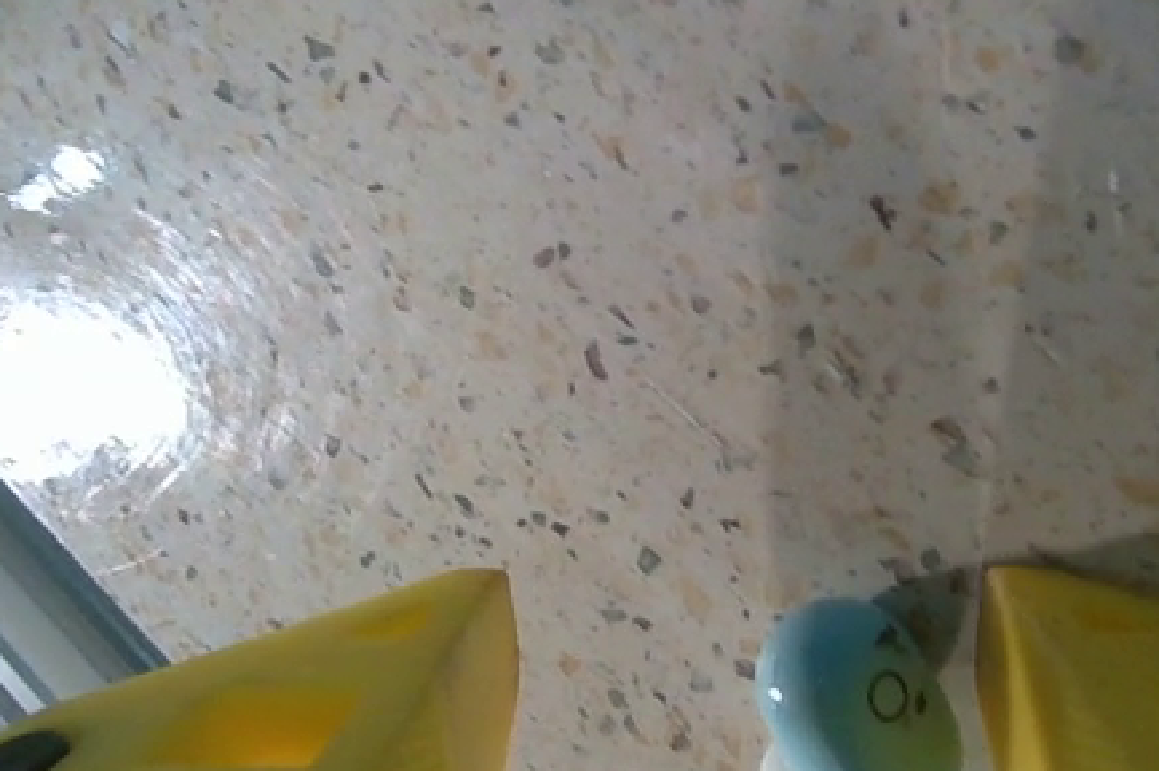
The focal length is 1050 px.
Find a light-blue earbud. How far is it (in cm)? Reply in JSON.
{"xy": [857, 756], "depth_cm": 8.5}
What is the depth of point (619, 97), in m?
0.097
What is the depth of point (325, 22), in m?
0.112
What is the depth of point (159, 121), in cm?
13.0
